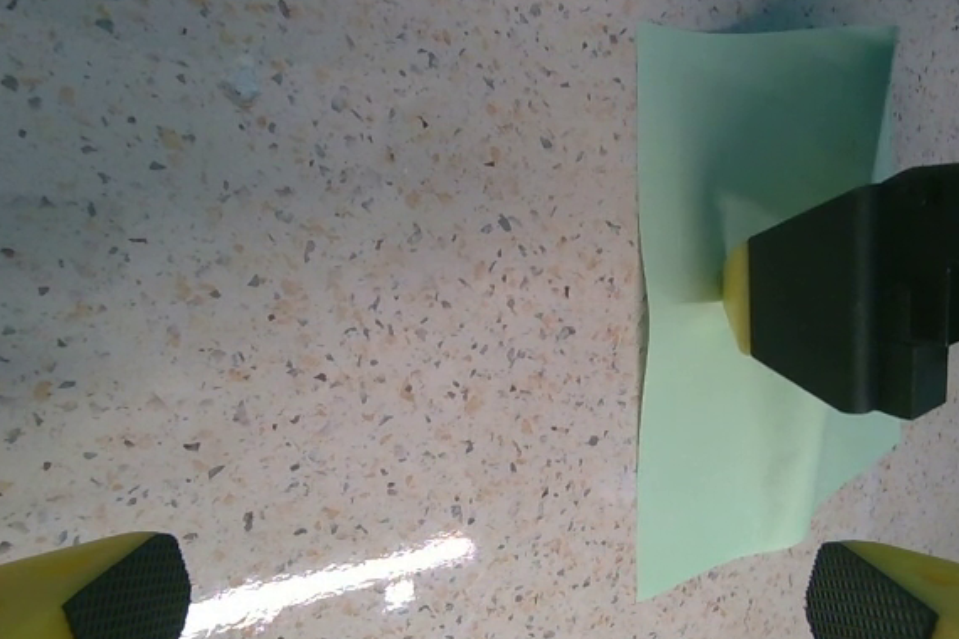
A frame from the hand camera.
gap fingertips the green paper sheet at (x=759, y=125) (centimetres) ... 20
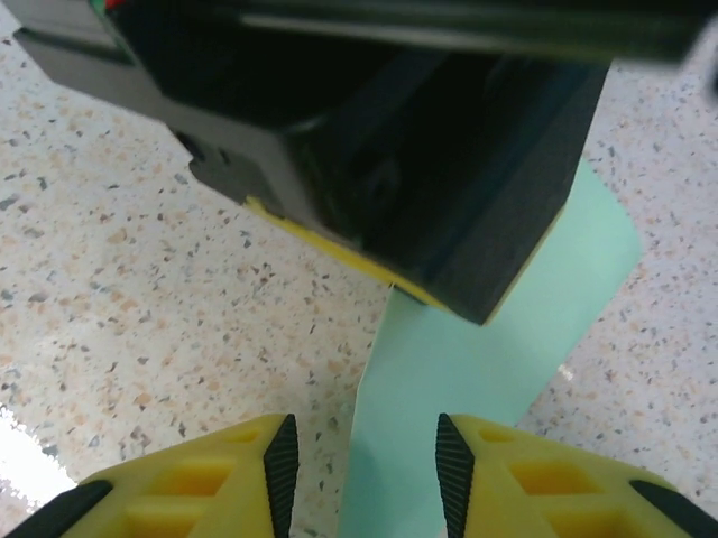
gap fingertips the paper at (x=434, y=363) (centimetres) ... 6
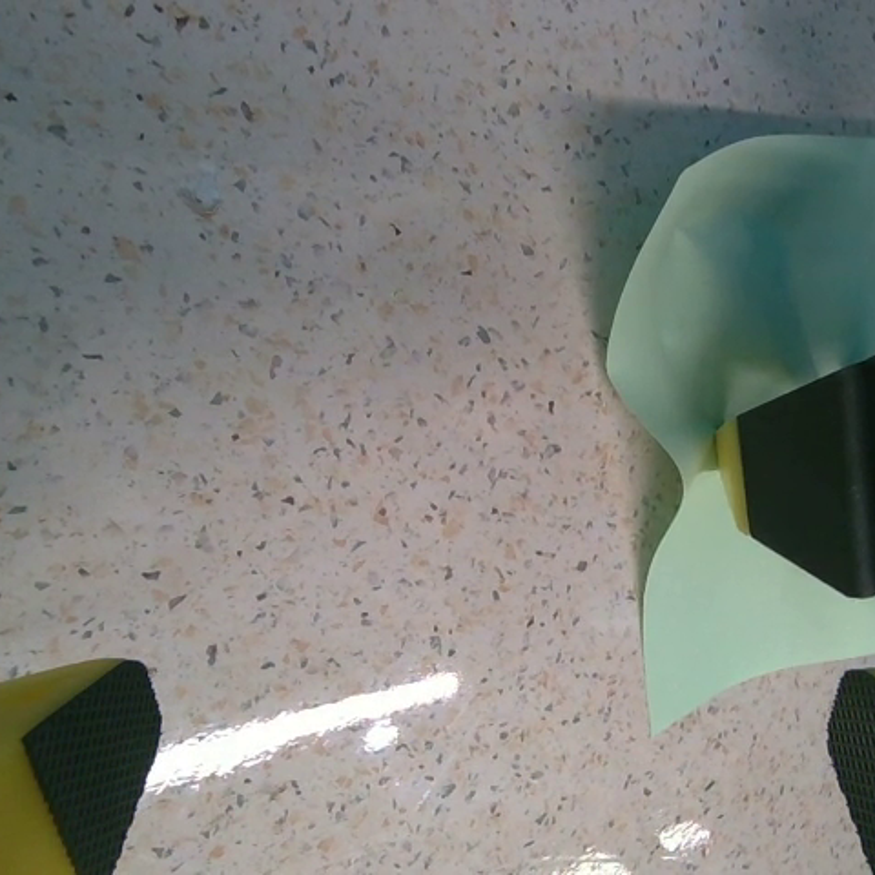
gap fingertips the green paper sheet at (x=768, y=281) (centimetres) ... 20
